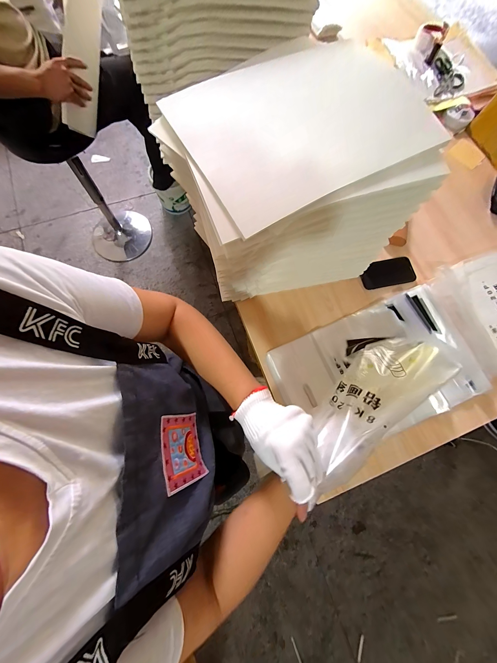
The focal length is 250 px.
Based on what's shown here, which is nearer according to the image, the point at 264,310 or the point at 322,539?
the point at 264,310

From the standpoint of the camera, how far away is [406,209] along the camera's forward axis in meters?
0.431

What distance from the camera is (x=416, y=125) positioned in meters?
0.379

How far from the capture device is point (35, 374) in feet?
0.600

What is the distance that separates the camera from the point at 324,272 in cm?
61.1

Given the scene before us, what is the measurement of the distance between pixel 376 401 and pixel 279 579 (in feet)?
4.646

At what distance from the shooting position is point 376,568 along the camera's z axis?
1.269 m

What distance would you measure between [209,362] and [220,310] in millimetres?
1258

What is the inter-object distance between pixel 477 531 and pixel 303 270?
1893 mm

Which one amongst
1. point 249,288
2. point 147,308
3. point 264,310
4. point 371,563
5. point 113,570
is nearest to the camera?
point 113,570

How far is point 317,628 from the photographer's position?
121.0 cm

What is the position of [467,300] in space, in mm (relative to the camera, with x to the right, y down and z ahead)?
(589, -83, 664)

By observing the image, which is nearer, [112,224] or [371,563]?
[371,563]

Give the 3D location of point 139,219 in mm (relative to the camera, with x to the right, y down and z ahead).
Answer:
(-749, -770, 1706)

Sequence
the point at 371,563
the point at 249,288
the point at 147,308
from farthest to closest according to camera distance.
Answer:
the point at 371,563, the point at 249,288, the point at 147,308

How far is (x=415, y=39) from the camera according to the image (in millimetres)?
942

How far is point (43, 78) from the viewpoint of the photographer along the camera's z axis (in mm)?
713

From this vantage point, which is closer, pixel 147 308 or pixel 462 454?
pixel 147 308

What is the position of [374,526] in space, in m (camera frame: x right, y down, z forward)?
(0.673, 1.042, 1.319)

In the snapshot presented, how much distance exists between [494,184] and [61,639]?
1.260 metres

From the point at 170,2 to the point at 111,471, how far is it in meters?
0.758

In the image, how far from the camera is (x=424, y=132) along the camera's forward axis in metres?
0.378

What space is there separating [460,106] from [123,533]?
1425mm
